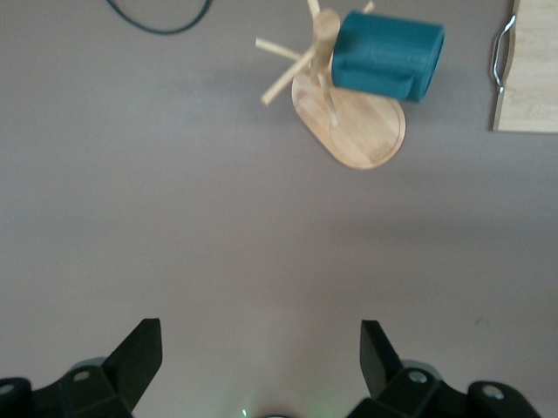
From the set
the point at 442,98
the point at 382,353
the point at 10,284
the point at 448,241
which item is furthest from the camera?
the point at 10,284

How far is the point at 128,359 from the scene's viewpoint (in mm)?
119

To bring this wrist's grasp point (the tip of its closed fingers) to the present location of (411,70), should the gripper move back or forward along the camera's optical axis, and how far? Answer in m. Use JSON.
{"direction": "forward", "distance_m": 0.162}

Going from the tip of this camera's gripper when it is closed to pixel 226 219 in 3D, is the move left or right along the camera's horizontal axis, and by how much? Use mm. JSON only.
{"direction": "left", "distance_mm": 95}

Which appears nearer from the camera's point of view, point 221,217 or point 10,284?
point 221,217

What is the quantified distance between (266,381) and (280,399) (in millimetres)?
51

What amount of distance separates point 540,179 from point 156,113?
691mm

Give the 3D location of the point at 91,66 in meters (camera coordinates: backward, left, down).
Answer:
(-0.594, 0.337, -0.260)

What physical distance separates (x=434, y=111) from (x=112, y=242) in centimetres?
64.5

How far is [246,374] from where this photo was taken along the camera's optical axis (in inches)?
27.91

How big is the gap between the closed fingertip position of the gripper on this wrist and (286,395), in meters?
0.641

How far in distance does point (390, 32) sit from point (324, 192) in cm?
31.8

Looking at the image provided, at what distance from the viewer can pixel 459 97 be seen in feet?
1.862

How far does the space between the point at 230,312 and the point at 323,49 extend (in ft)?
1.714

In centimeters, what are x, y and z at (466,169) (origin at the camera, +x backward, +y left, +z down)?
(-59.2, -32.6, -7.7)

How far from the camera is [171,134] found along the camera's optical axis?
2.004ft

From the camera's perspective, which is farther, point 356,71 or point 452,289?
point 452,289

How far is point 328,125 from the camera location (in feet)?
1.912

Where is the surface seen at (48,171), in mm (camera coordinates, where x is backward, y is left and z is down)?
(-640, 446, -80)

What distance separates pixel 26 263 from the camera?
685mm

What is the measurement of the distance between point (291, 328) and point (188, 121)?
0.445m

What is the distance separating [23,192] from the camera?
65.2 cm

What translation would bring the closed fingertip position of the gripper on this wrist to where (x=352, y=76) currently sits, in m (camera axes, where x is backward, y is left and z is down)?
(-0.170, -0.081, -0.198)

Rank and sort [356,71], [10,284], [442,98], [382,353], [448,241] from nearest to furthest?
[382,353]
[356,71]
[442,98]
[448,241]
[10,284]

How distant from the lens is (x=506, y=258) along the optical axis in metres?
0.621

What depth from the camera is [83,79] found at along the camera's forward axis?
599mm
